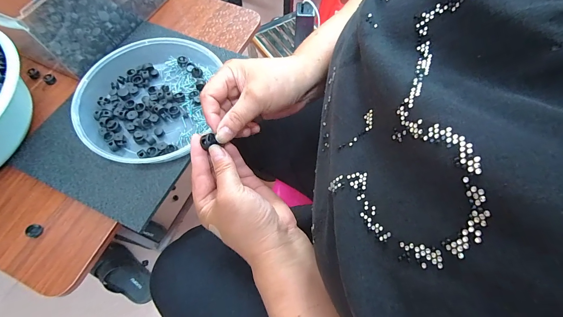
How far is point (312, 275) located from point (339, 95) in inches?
6.04

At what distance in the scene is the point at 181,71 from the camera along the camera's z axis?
1.644 feet

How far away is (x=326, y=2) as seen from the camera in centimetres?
129.4

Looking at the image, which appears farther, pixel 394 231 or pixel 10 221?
pixel 10 221

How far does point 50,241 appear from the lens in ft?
1.317

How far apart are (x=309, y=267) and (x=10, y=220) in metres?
0.461

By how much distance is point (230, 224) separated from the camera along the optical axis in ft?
0.818

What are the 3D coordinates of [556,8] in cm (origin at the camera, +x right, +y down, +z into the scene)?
(12.5, -6.8, 12.8)

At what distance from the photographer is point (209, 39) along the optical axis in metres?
0.558

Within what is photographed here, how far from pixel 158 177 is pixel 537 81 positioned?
424 millimetres

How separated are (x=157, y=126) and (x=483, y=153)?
0.447m

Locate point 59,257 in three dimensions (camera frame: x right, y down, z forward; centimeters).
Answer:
(-30.9, 13.7, 39.3)

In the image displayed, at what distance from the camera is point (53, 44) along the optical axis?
0.545m

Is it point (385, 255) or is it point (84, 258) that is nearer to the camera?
point (385, 255)

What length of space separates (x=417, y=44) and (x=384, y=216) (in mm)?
104

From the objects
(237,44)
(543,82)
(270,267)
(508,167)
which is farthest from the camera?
(237,44)

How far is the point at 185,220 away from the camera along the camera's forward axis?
2.890 ft

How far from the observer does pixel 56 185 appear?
427 mm

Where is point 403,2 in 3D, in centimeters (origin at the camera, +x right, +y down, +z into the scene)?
(7.8, -10.0, 18.1)

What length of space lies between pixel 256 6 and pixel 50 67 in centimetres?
118.6

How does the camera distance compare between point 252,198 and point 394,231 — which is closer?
point 394,231

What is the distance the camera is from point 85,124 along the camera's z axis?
1.501 feet

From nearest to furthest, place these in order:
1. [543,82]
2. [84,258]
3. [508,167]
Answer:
[508,167]
[543,82]
[84,258]
